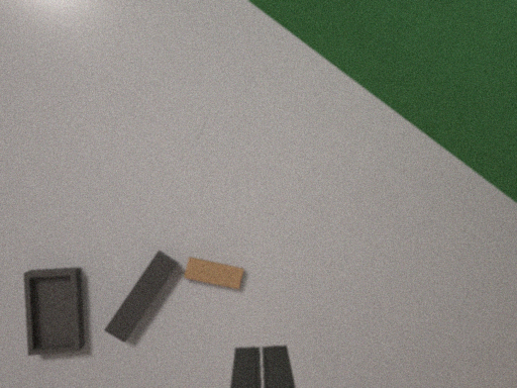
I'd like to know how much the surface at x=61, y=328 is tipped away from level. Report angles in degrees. 0
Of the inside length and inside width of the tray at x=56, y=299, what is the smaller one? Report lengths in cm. 4
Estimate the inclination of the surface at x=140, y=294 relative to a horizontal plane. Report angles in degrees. 0
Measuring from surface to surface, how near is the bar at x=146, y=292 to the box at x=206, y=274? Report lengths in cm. 1
